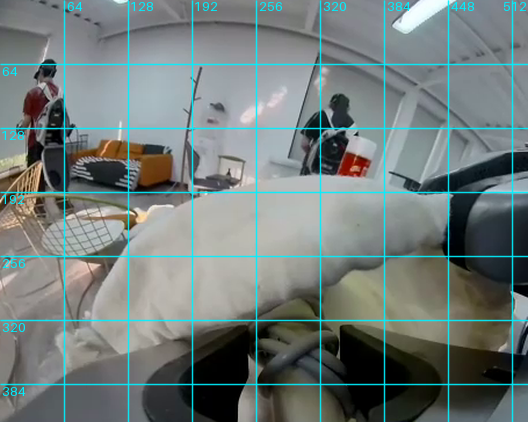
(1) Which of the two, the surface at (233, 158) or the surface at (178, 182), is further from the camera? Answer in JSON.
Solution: {"result": "surface at (178, 182)"}
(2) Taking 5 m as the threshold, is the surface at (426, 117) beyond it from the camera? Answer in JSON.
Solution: {"result": false}
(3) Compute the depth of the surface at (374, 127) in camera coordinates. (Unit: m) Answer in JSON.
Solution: {"result_m": 2.54}
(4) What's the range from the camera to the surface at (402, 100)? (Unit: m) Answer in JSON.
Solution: {"result_m": 2.33}
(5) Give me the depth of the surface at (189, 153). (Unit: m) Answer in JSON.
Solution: {"result_m": 1.64}
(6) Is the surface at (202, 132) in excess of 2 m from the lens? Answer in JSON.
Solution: {"result": true}
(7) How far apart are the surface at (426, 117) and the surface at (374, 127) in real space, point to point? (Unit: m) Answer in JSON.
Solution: {"result_m": 1.19}
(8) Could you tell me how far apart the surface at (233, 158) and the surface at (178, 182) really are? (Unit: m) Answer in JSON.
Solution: {"result_m": 1.14}
